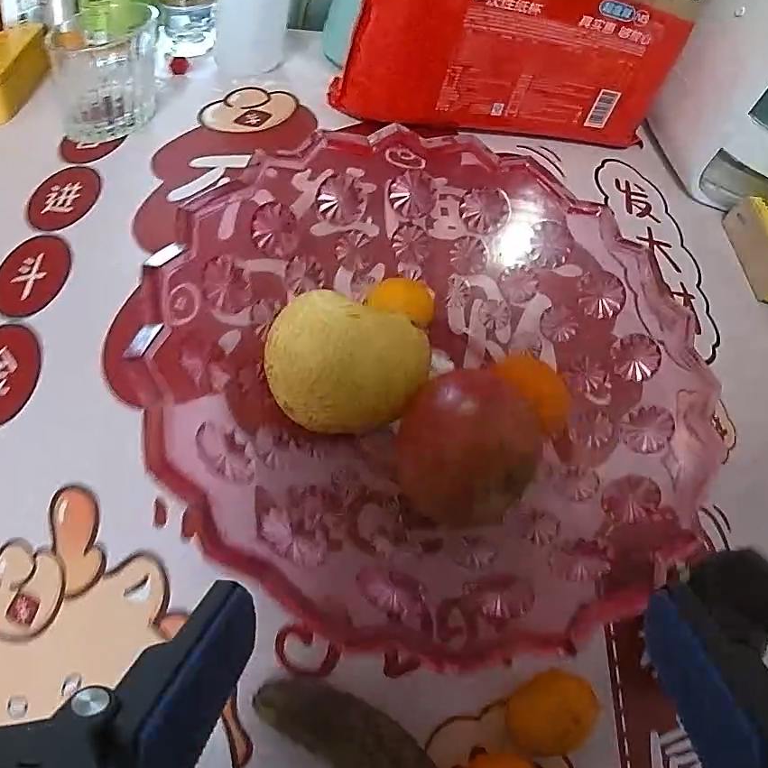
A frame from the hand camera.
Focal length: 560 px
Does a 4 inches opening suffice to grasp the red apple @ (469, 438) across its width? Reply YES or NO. YES.
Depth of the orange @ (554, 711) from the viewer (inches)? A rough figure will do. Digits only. 8
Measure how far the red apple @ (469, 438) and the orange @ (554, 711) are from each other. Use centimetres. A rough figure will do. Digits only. 12
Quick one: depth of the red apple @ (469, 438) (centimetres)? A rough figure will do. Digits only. 21
